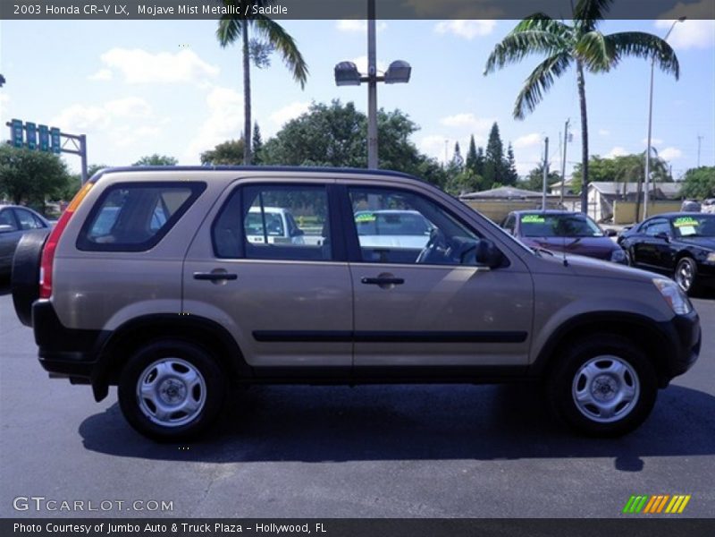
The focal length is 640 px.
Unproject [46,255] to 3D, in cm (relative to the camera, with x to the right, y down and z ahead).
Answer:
(-208, -9, 427)

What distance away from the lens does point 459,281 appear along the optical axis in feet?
14.2

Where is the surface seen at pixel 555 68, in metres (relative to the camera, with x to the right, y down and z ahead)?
(5.75, -5.80, 18.48)

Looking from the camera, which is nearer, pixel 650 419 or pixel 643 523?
pixel 643 523

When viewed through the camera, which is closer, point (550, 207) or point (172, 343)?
point (172, 343)

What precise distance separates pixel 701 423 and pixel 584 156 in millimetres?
15530

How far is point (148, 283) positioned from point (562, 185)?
53387 millimetres

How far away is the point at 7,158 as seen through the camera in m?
43.8

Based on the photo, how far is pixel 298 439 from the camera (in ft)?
14.9

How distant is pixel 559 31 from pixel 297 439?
17.0 metres

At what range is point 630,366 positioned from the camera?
14.6ft

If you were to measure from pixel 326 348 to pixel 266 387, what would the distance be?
5.45 ft

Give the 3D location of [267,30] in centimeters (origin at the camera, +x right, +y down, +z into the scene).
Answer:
(-261, -689, 1847)

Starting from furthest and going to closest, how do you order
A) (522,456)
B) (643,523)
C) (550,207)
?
1. (550,207)
2. (522,456)
3. (643,523)

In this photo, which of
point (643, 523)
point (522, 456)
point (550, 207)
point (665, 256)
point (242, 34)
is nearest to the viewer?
point (643, 523)

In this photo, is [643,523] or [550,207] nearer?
[643,523]

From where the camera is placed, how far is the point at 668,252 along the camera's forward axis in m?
11.4

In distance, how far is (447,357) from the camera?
4398 millimetres

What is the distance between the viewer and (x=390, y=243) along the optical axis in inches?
186

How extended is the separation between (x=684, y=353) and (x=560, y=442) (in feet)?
3.50

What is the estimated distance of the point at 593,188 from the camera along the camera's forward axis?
2586 inches

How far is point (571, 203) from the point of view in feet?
218

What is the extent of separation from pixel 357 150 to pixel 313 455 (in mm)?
32630
